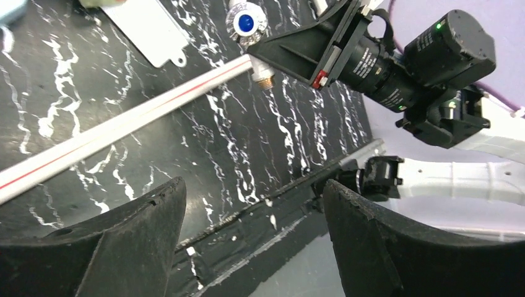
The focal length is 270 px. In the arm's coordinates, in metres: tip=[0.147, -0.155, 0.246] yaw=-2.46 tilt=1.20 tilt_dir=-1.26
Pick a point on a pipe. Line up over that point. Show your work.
Pipe: at (35, 169)
Spot straight below the gripper: (121, 190)
Gap right in the image ≈ -0.084 m
Gap up in the image ≈ 0.018 m
Image right, in the arm's axes = (cos(yaw), sin(yaw)) = (cos(-2.46), sin(-2.46)) = (-0.777, -0.630)
Image up, in the arm's axes = (-sin(yaw), cos(yaw)) = (0.630, -0.777)
Move = gap right × image right + gap up × image up = -0.084 × (-0.777, -0.630) + 0.018 × (0.630, -0.777) = (0.077, 0.039) m
New position = tip + move = (0.147, -0.155) + (0.077, 0.039) = (0.224, -0.116) m
Length of the move = √(0.077² + 0.039²) = 0.086 m
Lined up already (within 0.02 m)? 0.086 ≥ 0.02, so no
